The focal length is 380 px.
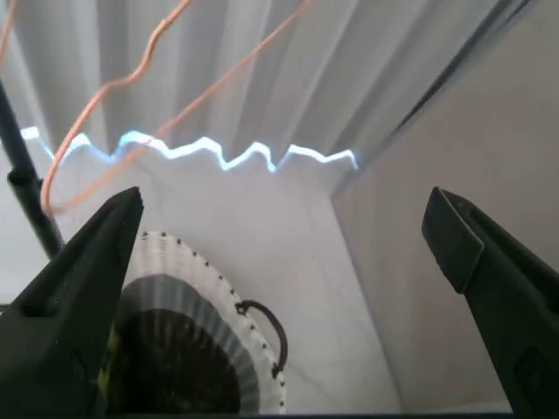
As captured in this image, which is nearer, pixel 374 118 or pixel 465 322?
pixel 465 322

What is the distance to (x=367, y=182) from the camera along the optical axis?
1361 mm

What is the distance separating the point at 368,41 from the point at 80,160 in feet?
3.285

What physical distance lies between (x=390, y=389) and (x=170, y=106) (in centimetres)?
113.2

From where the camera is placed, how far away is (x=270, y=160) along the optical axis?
1.492 metres

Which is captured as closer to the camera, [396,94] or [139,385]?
[139,385]

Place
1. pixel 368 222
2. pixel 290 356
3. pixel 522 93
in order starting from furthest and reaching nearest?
1. pixel 368 222
2. pixel 290 356
3. pixel 522 93

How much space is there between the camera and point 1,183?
112.6cm

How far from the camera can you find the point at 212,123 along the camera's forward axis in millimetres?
1323

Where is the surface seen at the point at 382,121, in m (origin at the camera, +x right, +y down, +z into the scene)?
(0.388, -0.334, 1.464)

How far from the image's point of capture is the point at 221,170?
1417 millimetres

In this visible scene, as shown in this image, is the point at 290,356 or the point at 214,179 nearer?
the point at 290,356

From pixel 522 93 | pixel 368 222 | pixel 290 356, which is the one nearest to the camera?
pixel 522 93

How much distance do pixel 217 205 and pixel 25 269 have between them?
620mm

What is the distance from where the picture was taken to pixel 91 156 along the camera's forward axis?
127.0 cm

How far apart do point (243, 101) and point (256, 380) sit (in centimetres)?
80.1

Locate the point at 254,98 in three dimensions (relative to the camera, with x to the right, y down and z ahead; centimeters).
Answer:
(-8.1, -35.1, 119.1)

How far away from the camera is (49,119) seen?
3.605 ft

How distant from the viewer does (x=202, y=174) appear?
4.529 feet

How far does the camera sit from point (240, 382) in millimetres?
890

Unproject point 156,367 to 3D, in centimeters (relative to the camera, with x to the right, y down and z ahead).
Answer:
(-32.5, 41.6, 97.4)

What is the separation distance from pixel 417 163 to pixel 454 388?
633 millimetres

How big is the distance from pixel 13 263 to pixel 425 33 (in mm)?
1385
